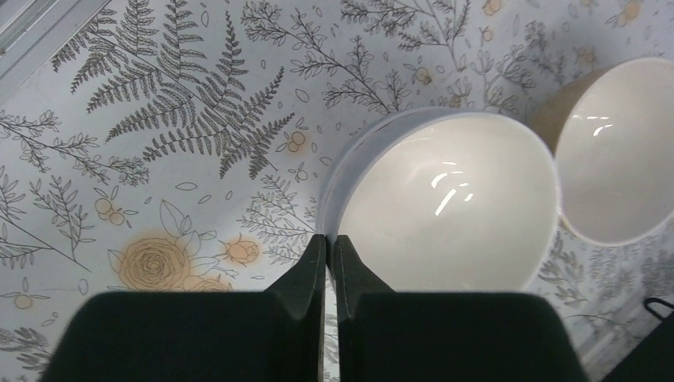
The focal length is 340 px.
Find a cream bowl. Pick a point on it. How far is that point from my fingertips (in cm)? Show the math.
Where the fingertips would meet: pixel (333, 237), depth ≈ 14.9 cm
Cream bowl: pixel (620, 151), depth ≈ 24.5 cm
Ahead = object depth - fingertip depth = 24.5 - 14.9 = 9.6 cm
Right of the fingertips ≈ 20.7 cm
Down from the fingertips ≈ -5.0 cm
Total distance = √(ahead² + right² + down²) = √(9.6² + 20.7² + (-5.0)²) = 23.4 cm
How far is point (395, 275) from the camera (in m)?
0.182
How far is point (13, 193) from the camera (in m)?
0.194
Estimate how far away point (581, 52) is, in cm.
25.2
